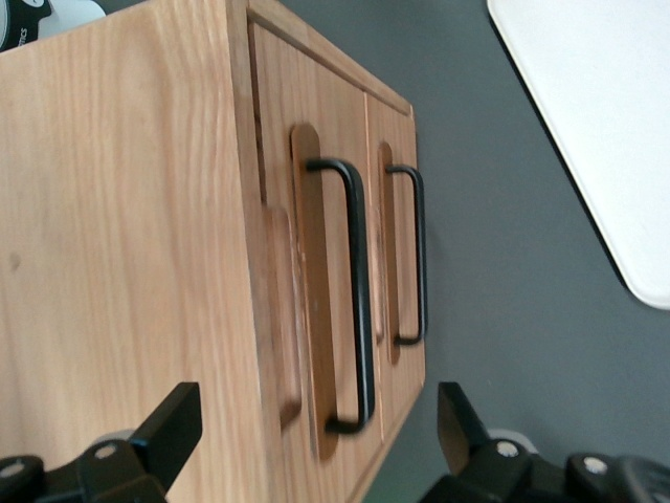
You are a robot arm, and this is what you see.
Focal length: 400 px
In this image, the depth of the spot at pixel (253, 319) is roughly 7.4 inches.
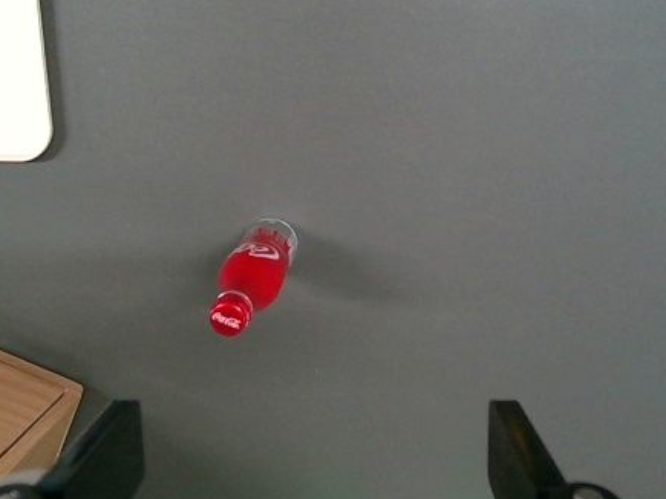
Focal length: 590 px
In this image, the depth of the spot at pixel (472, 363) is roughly 24.9 inches.
